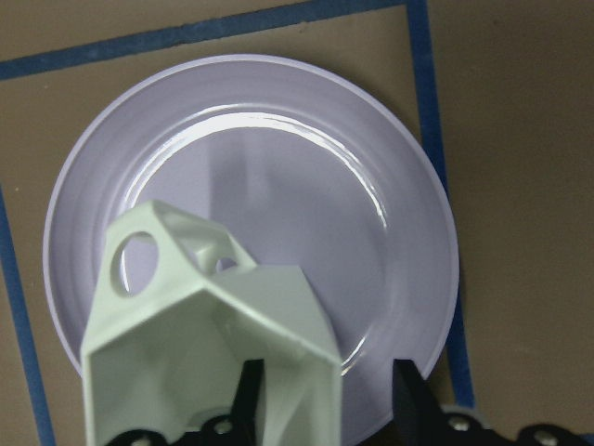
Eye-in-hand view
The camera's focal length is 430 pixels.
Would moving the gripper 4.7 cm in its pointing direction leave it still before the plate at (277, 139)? Yes.
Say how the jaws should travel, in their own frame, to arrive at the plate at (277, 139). 2.3 cm left; 9.4 cm up; 6.5 cm forward.
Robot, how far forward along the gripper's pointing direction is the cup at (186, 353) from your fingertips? 1.5 cm.
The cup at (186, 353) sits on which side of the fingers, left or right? Left.
